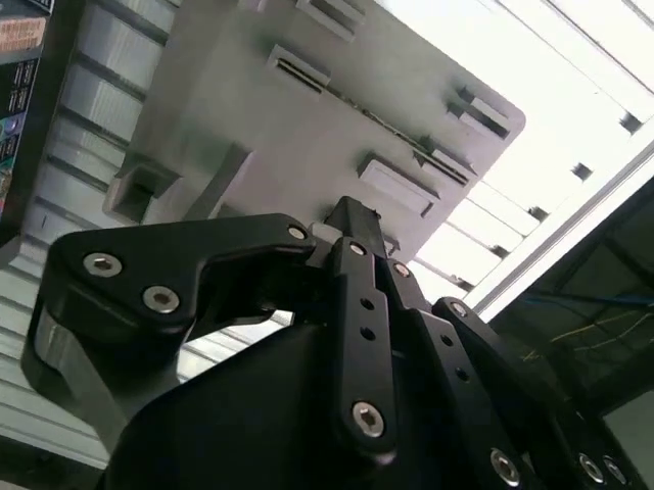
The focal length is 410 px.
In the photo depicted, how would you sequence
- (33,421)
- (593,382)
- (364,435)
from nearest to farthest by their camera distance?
(364,435)
(33,421)
(593,382)

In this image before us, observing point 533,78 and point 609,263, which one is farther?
point 609,263

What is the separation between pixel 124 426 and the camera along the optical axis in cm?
6.3

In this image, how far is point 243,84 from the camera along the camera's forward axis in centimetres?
25.2

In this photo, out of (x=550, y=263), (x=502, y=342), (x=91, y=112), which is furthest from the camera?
(x=550, y=263)

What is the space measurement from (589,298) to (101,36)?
1.406 metres

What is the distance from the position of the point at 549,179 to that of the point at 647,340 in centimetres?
147.7

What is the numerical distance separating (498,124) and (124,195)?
0.790 ft

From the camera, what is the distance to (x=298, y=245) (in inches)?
4.52

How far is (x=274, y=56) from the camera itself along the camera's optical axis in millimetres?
222

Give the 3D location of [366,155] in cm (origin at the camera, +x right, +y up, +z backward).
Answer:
(2.7, 5.8, -27.2)

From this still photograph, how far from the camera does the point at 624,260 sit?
1191mm

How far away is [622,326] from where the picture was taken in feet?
4.366

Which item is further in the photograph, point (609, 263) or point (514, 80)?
point (609, 263)

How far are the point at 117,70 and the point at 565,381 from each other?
1.723 m

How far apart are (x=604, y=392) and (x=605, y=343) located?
0.742 feet

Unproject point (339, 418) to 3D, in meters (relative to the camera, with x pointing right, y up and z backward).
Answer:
(0.002, -0.027, -0.062)

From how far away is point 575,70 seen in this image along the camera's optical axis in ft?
0.816

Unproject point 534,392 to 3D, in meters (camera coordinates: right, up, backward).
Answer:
(0.051, -0.037, -0.097)

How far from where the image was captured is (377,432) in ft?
0.209

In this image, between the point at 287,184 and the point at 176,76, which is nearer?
the point at 176,76

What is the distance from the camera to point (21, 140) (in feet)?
0.860

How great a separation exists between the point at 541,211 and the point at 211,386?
0.980ft
